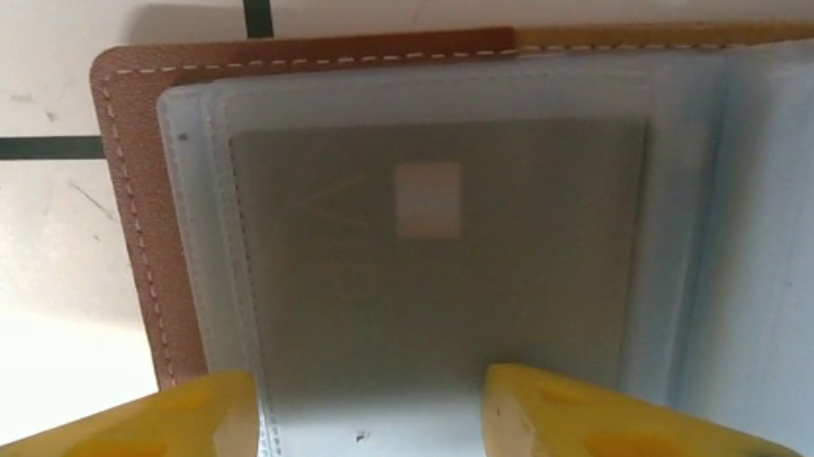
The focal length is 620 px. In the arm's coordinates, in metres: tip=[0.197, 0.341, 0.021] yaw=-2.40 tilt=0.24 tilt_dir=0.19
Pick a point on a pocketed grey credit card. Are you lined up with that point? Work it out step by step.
Pocketed grey credit card: pixel (423, 254)
Going straight down, the gripper lands at: (372, 398)
Gap right in the image ≈ 0.008 m
Gap up in the image ≈ 0.025 m
Image right, in the arm's axes = (cos(yaw), sin(yaw)) = (cos(-2.40), sin(-2.40)) = (-0.737, -0.675)
Image up, in the arm's axes = (-sin(yaw), cos(yaw)) = (0.675, -0.737)
Move = gap right × image right + gap up × image up = 0.008 × (-0.737, -0.675) + 0.025 × (0.675, -0.737) = (0.011, -0.024) m
Goal = tip + move = (0.197, 0.341) + (0.011, -0.024) = (0.208, 0.317) m
Length of the move = √(0.011² + (-0.024)²) = 0.026 m
Lined up (within 0.02 m)? 0.026 ≥ 0.02, so no
